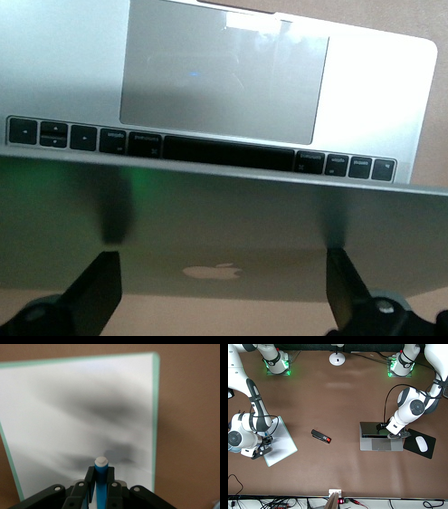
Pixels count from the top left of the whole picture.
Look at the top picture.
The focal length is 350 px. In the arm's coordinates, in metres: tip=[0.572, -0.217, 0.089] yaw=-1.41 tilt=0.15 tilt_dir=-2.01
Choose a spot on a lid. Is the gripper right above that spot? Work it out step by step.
Lid: pixel (226, 222)
Spot straight below the gripper: (225, 258)
Offset right in the picture ≈ 0.000 m
Offset up in the picture ≈ 0.035 m
Picture right, in the arm's axes = (cos(yaw), sin(yaw)) = (cos(-1.41), sin(-1.41)) = (0.160, -0.987)
Picture up, in the arm's axes = (-sin(yaw), cos(yaw)) = (0.987, 0.160)
Move = offset right × picture right + offset up × picture up = 0.000 × (0.160, -0.987) + 0.035 × (0.987, 0.160) = (0.035, 0.006) m
New position = tip + move = (0.572, -0.217) + (0.035, 0.006) = (0.607, -0.211) m
Distance to move = √(0.035² + 0.006²) = 0.036 m
Lined up (within 0.02 m)? 0.036 ≥ 0.02, so no
